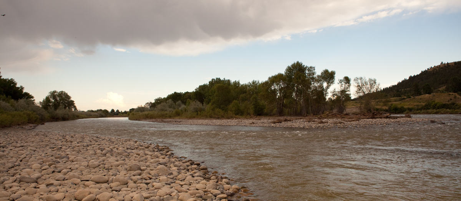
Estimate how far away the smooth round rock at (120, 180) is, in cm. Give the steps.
Endpoints: (113, 179), (128, 182)
Actual span ≈ 33.2 cm
Span in the image = √((128 − 113)² + (182 − 179)²) = 15 px
Focal length ≈ 220 px
Distance = focal length × actual span ÷ span in the image = 220 × 33.2 ÷ 15 = 486.9 cm
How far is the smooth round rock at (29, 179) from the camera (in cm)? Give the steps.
Endpoints: (19, 179), (36, 179)
Actual span ≈ 34.7 cm
Span in the image = 36 − 19 = 17 px
Distance = focal length × actual span ÷ span in the image = 220 × 34.7 ÷ 17 = 449.1 cm
